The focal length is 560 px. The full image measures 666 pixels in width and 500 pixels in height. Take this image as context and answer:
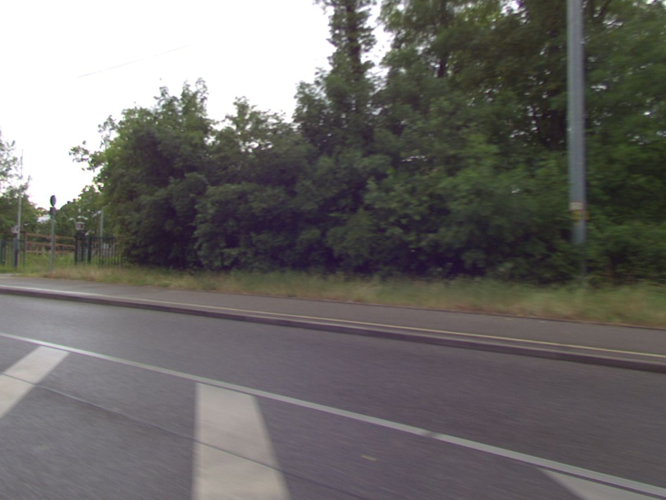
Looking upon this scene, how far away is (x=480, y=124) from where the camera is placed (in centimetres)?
1493

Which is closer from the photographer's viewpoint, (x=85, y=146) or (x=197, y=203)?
(x=197, y=203)

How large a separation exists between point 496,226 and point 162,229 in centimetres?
1094

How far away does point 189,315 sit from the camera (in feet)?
33.6

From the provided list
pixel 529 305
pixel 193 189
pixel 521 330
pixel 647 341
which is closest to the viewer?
pixel 647 341

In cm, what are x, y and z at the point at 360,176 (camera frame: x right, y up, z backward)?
(71, 192, -1501)

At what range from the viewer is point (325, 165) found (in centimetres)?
1499

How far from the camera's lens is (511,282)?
11.3 metres

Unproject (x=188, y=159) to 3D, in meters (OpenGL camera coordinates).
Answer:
(-4.76, 2.89, -17.92)

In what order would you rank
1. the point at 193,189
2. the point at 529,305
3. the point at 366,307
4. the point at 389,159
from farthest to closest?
the point at 193,189 > the point at 389,159 > the point at 366,307 > the point at 529,305

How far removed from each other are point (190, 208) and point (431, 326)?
1111 cm

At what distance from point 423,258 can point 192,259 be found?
8294 mm

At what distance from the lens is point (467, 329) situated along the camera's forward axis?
8.41m

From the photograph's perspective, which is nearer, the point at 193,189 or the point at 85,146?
the point at 193,189

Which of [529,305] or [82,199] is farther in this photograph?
[82,199]

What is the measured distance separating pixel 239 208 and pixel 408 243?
534 centimetres

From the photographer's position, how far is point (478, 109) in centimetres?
1643

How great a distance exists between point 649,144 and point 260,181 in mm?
10144

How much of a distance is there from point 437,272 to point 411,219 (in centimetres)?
199

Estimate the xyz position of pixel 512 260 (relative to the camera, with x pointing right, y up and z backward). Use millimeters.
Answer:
(4029, -221, -13177)

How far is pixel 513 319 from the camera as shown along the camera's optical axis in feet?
31.9

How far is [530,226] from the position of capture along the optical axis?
13252mm

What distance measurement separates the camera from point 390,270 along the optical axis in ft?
45.1
